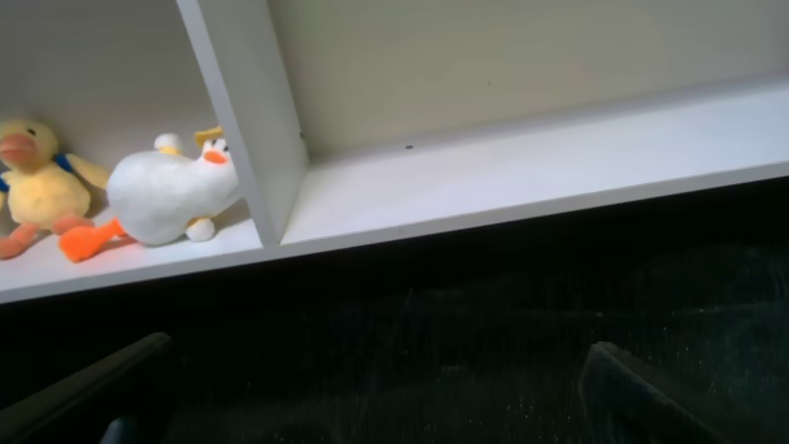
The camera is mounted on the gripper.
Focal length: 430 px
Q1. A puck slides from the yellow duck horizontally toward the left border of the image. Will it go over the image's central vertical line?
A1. No.

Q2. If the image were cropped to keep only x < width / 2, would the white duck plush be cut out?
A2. No.

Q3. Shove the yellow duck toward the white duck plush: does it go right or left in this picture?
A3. Right.

